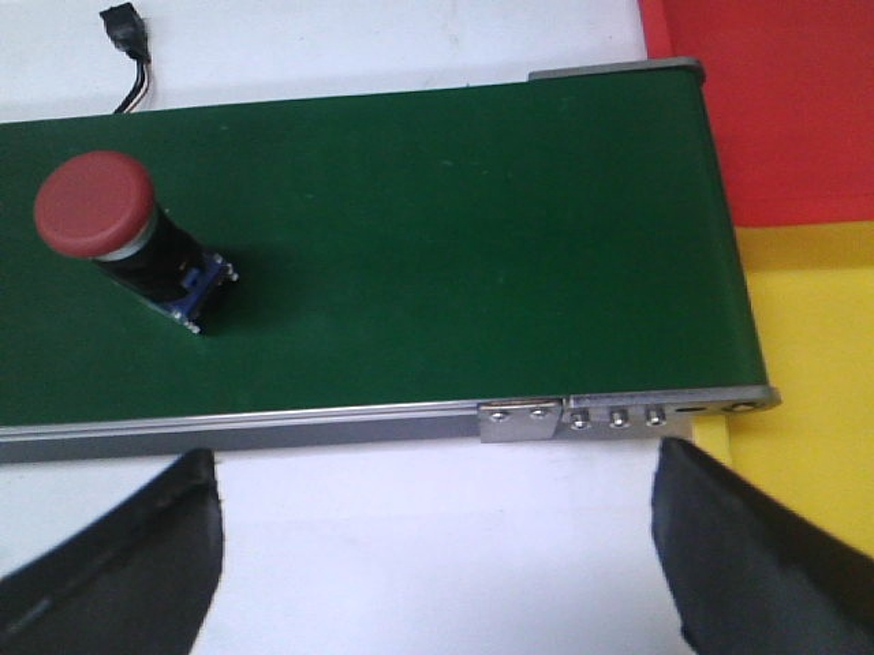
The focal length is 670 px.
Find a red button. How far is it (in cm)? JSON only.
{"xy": [96, 204], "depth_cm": 20.4}
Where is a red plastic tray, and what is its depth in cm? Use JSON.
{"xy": [787, 62], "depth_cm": 38.0}
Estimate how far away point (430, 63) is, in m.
0.40
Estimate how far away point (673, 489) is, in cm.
10.6
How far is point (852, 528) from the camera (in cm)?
29.3
